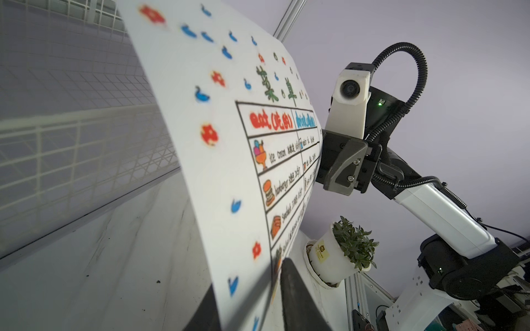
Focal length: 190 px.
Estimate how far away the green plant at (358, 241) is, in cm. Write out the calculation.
Actual span ≈ 11.6 cm
Opposite edges: (344, 255), (370, 231)
Span in the image = √((370 − 344)² + (255 − 231)²) = 35 px
Depth = focal length × actual span / span in the image = 190 × 11.6 / 35 = 63.0 cm
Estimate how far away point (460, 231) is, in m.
0.322
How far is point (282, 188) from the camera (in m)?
0.097
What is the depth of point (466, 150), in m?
0.571
